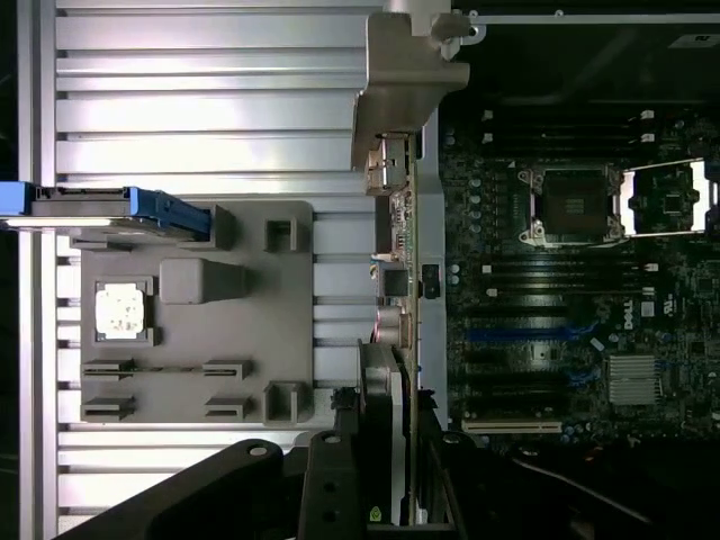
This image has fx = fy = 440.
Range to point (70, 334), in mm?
423 millimetres
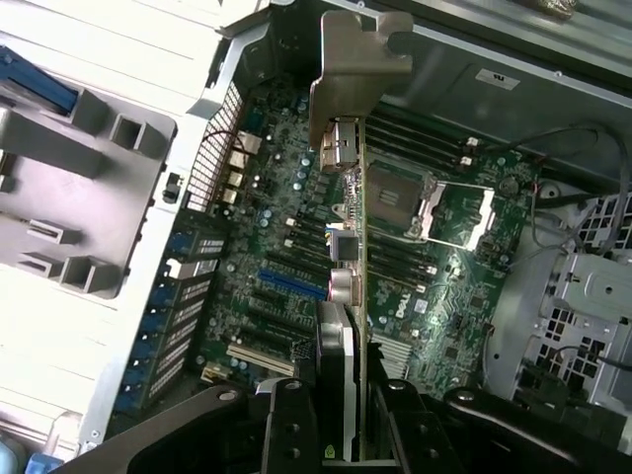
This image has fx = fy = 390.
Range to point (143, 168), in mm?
416 millimetres
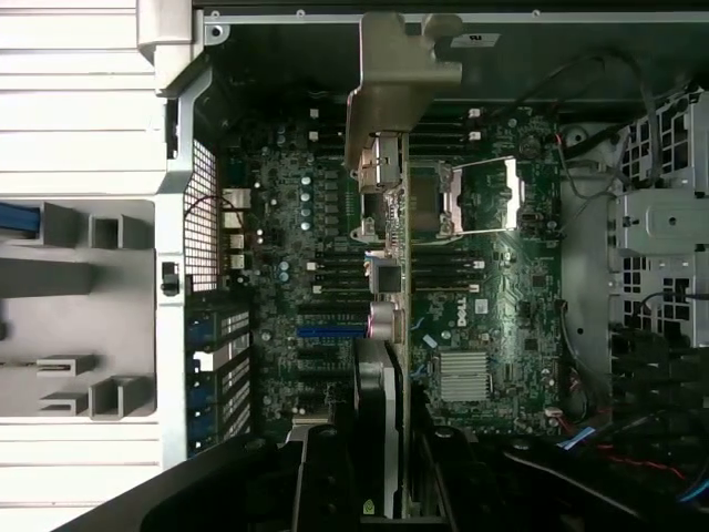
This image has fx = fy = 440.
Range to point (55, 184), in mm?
422 millimetres
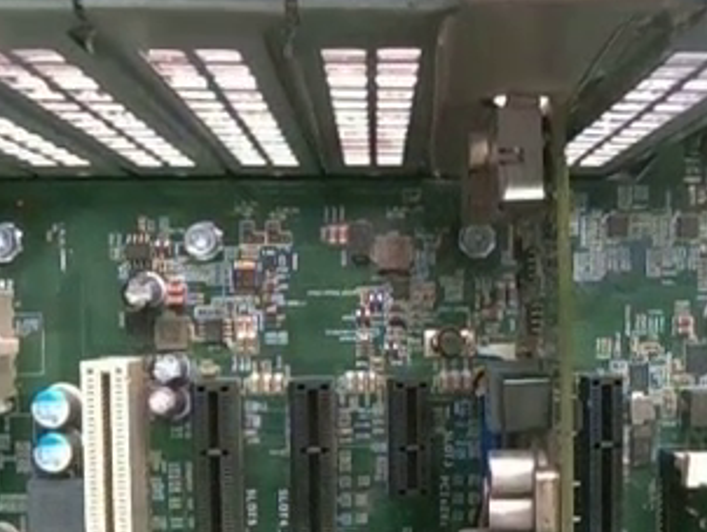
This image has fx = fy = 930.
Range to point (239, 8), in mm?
96 millimetres
